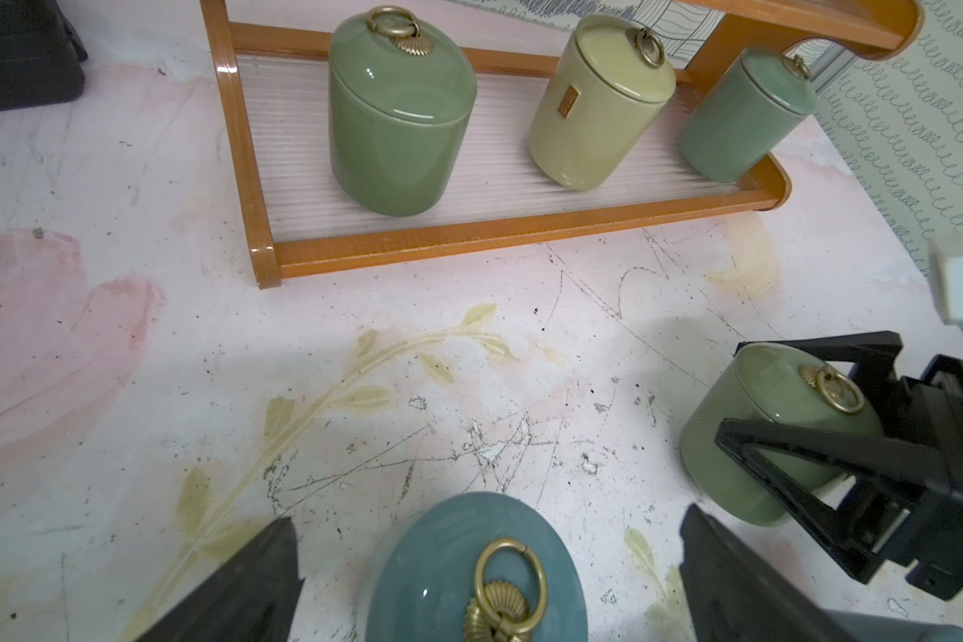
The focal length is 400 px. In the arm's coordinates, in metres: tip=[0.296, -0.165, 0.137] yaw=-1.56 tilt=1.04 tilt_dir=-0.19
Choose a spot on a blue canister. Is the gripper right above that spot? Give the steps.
Blue canister: at (478, 550)
Where the gripper would land: (453, 547)
Offset right in the image ≈ 0.008 m
Offset up in the image ≈ -0.001 m
Image right, in the arm's axes = (cos(yaw), sin(yaw)) = (cos(-1.56), sin(-1.56)) = (0.011, -1.000)
Image up, in the arm's axes = (-sin(yaw), cos(yaw)) = (1.000, 0.011)
Move = offset right * image right + offset up * image up = 0.008 * (0.011, -1.000) + (-0.001) * (1.000, 0.011) = (-0.001, -0.008) m
Goal = tip + move = (0.296, -0.165) + (-0.001, -0.008) = (0.295, -0.173) m
Length of the move = sqrt((-0.001)^2 + (-0.008)^2) = 0.008 m
Lined up (within 0.02 m)? 0.008 < 0.02, so yes
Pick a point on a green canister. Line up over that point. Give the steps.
Green canister: at (763, 98)
Where the gripper would land: (453, 547)
Offset right in the image ≈ 0.245 m
Offset up in the image ≈ 0.312 m
Image right, in the arm's axes = (cos(yaw), sin(yaw)) = (cos(-1.56), sin(-1.56)) = (0.011, -1.000)
Image up, in the arm's axes = (-sin(yaw), cos(yaw)) = (1.000, 0.011)
Move = offset right * image right + offset up * image up = 0.245 * (0.011, -1.000) + 0.312 * (1.000, 0.011) = (0.315, -0.242) m
Goal = tip + move = (0.296, -0.165) + (0.315, -0.242) = (0.611, -0.407) m
Length of the move = sqrt(0.315^2 + (-0.242)^2) = 0.397 m
Lined up before moving (within 0.02 m)? 0.397 >= 0.02, so no
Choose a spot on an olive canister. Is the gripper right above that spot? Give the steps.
Olive canister: at (403, 81)
Where the gripper would land: (453, 547)
Offset right in the image ≈ -0.039 m
Offset up in the image ≈ 0.180 m
Image right, in the arm's axes = (cos(yaw), sin(yaw)) = (cos(-1.56), sin(-1.56)) = (0.011, -1.000)
Image up, in the arm's axes = (-sin(yaw), cos(yaw)) = (1.000, 0.011)
Move = offset right * image right + offset up * image up = -0.039 * (0.011, -1.000) + 0.180 * (1.000, 0.011) = (0.180, 0.041) m
Goal = tip + move = (0.296, -0.165) + (0.180, 0.041) = (0.476, -0.124) m
Length of the move = sqrt(0.180^2 + 0.041^2) = 0.185 m
Lined up (within 0.02 m)? 0.185 >= 0.02, so no
